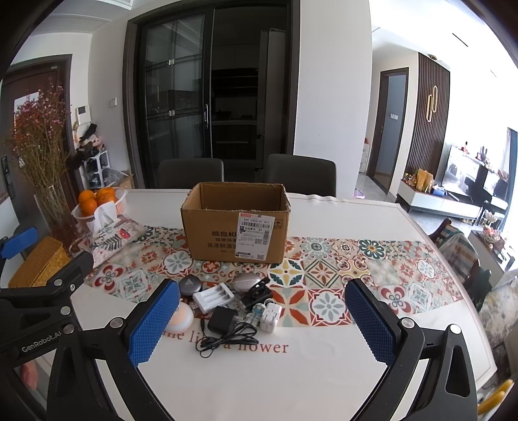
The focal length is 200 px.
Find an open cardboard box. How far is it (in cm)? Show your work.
Location: (235, 223)
Endpoints: (182, 220), (288, 224)
Span in the image = sqrt((288 - 182)**2 + (224 - 220)**2) = 106 px
Actual span ~ 23.6 cm
Distance = focal length * actual span / span in the image = 200 * 23.6 / 106 = 44.5 cm
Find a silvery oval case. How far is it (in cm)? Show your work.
Location: (248, 282)
Endpoints: (234, 290), (253, 273)
Span in the image = sqrt((253 - 234)**2 + (290 - 273)**2) = 25 px
Actual span ~ 5.5 cm
Distance = focal length * actual span / span in the image = 200 * 5.5 / 25 = 44.0 cm
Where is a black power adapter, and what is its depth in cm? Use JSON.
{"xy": [222, 321], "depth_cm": 32.9}
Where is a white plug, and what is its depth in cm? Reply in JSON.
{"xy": [271, 317], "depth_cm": 32.4}
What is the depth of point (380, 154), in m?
3.24
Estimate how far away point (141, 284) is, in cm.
41.2
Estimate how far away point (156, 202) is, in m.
0.75
